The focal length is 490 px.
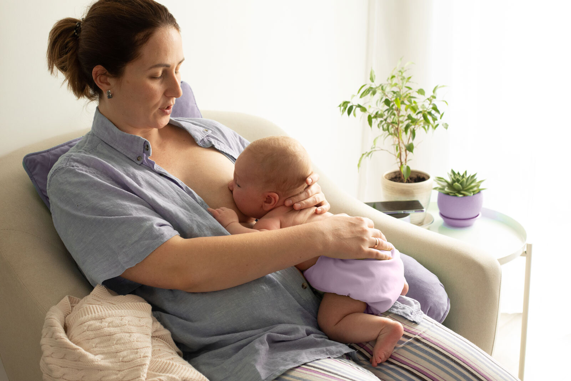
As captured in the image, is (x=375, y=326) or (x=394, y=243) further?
(x=394, y=243)

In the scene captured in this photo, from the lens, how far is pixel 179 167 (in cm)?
145

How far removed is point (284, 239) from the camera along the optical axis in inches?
47.4

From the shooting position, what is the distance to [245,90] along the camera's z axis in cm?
236

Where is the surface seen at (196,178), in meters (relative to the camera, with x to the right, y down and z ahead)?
(-0.26, -0.03, 1.44)

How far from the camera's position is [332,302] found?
126cm

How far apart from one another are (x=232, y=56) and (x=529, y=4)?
1391 mm

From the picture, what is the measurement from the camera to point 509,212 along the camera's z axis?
2607 mm

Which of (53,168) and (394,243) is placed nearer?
(53,168)

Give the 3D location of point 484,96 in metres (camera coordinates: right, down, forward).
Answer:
(1.02, -0.48, 2.53)

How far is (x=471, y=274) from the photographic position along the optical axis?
1475 millimetres

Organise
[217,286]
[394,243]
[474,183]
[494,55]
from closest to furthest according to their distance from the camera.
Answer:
[217,286] < [394,243] < [474,183] < [494,55]

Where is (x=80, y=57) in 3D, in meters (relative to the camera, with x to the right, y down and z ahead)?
(-0.54, -0.35, 1.30)

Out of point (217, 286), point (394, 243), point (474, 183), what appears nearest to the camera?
point (217, 286)

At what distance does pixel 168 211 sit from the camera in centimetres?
126

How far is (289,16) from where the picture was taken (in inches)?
96.3

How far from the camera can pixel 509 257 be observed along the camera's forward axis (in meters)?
1.81

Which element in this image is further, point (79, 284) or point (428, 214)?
point (428, 214)

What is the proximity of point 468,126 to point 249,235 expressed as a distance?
6.01ft

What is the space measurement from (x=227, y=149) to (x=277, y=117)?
40.4 inches

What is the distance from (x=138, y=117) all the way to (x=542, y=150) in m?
1.96

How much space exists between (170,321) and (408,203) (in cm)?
114

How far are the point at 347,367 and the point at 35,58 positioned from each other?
52.3 inches
